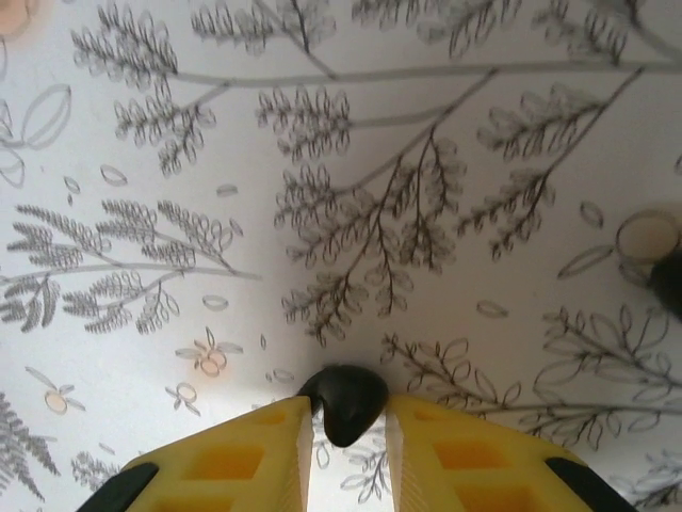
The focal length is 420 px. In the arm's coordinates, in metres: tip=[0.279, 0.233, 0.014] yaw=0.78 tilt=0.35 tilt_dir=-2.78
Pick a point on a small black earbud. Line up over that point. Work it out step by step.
Small black earbud: pixel (343, 397)
Spot straight below the gripper: (349, 414)
Gap right in the picture ~ 0.000 m
Gap up in the picture ~ 0.007 m
Picture right, in the arm's axes = (cos(yaw), sin(yaw)) = (cos(0.78), sin(0.78)) = (0.711, 0.703)
Picture up, in the arm's axes = (-sin(yaw), cos(yaw)) = (-0.703, 0.711)
Move = gap right * picture right + gap up * picture up = 0.000 * (0.711, 0.703) + 0.007 * (-0.703, 0.711) = (-0.005, 0.005) m
New position = tip + move = (0.279, 0.233) + (-0.005, 0.005) = (0.274, 0.238) m
Distance to move = sqrt((-0.005)**2 + 0.005**2) = 0.007 m
Lined up before the move (within 0.02 m)? 0.007 < 0.02, so yes
